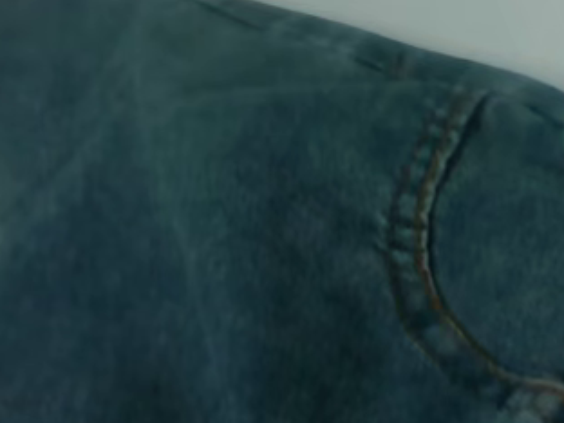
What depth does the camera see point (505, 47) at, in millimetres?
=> 303 millimetres
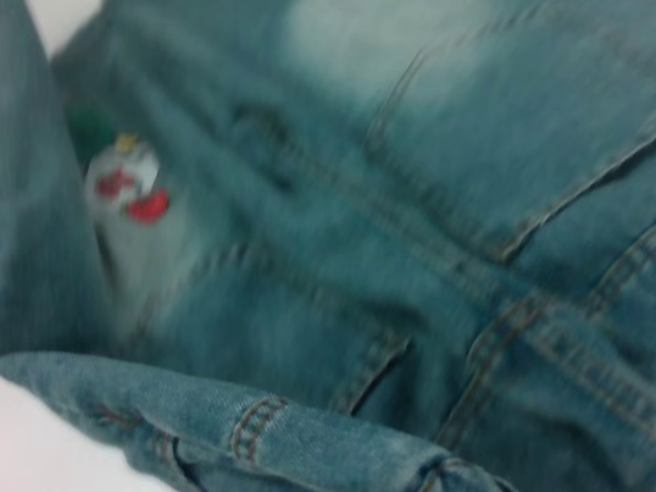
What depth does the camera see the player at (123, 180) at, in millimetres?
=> 438 millimetres
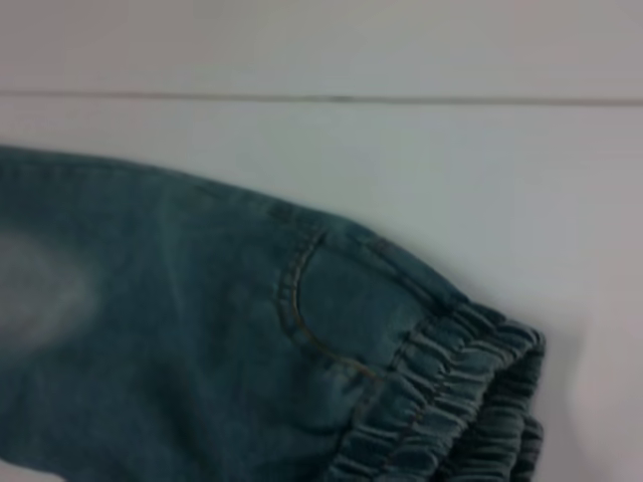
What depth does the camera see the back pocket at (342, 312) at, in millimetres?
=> 311 millimetres
